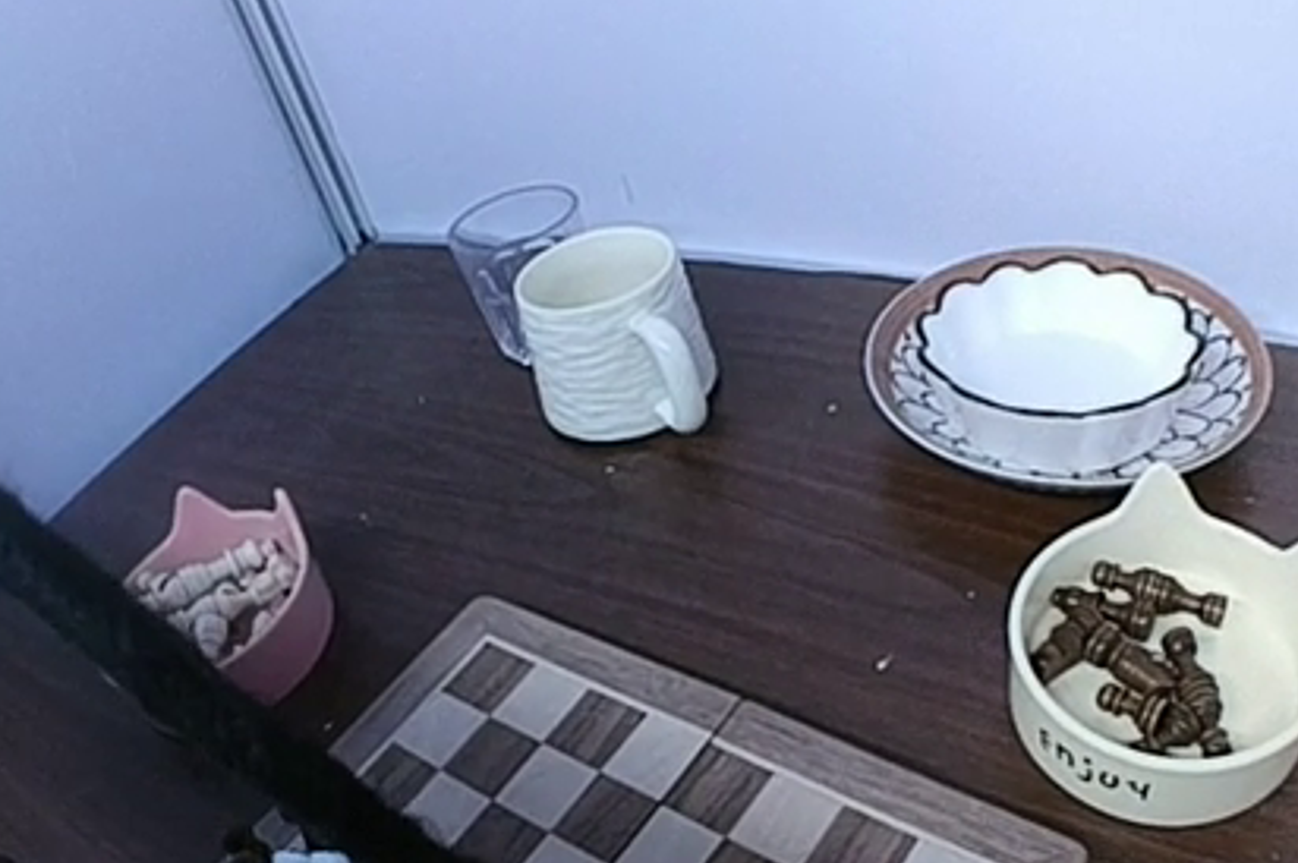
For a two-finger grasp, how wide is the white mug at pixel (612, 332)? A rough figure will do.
About 9 centimeters.
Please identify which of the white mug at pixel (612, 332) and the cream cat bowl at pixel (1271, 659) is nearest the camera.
The cream cat bowl is closer.
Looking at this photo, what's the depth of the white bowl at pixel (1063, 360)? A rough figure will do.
It's 50 centimeters away.
